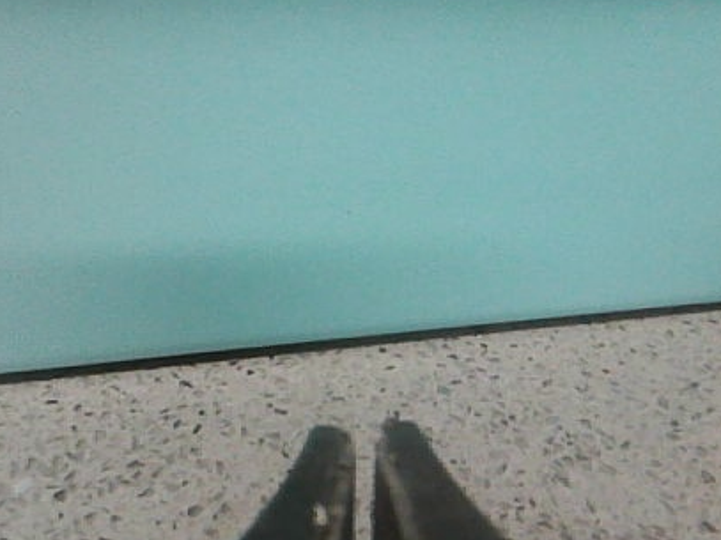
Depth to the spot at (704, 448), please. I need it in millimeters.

191 millimeters

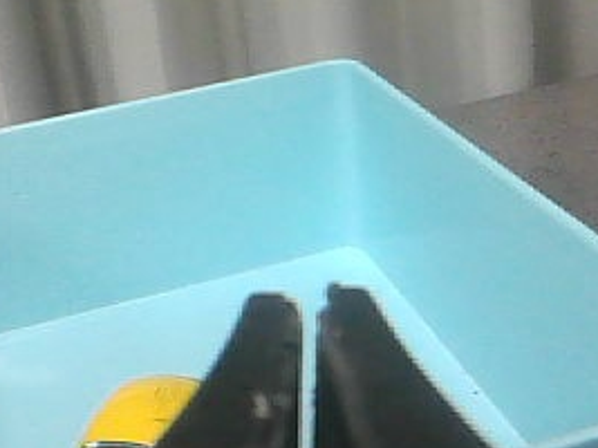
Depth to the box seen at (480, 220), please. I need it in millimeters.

409 millimeters

